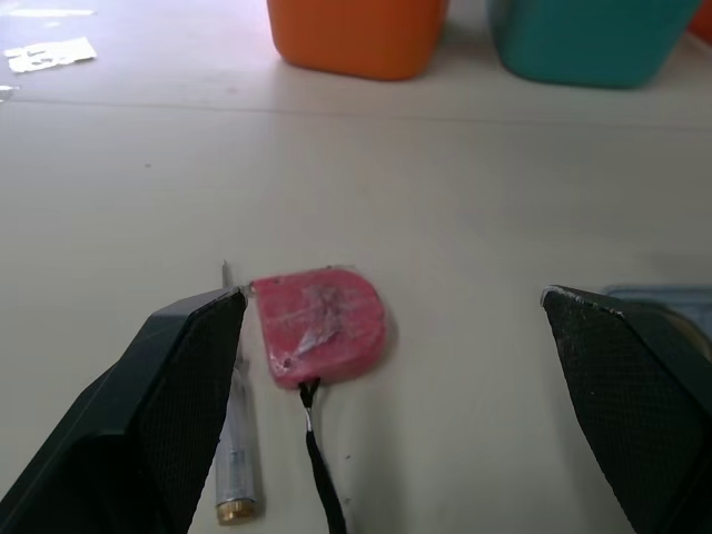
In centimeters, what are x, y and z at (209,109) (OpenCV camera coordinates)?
(-12.2, -12.9, 36.0)

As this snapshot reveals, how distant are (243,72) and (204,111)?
7.9 cm

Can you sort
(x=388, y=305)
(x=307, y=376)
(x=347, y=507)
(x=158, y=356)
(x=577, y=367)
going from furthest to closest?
(x=388, y=305) > (x=307, y=376) > (x=347, y=507) > (x=577, y=367) > (x=158, y=356)

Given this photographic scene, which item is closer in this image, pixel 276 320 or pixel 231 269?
pixel 276 320

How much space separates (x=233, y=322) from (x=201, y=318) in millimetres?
17

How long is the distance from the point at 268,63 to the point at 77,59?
0.603 feet

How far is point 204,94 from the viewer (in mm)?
379

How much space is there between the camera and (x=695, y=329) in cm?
19.6

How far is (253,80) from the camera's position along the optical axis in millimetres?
400

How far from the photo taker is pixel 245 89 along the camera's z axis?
38.7cm

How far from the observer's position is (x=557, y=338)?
0.318ft

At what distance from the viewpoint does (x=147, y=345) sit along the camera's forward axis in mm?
67

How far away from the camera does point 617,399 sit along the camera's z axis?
73 millimetres

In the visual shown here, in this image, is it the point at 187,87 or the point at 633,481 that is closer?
the point at 633,481

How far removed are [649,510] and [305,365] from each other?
0.447ft

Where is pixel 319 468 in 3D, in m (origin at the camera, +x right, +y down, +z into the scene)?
(-0.014, 0.077, 0.165)

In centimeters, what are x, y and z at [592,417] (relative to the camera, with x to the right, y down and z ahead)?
(4.4, 2.8, 8.1)

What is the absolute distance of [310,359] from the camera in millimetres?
186

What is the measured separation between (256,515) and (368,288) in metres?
0.106

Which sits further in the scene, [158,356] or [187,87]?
[187,87]

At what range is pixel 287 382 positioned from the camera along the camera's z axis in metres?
0.186

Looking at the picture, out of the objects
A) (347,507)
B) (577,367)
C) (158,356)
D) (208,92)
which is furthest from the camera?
(208,92)

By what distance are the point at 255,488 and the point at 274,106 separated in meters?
0.301
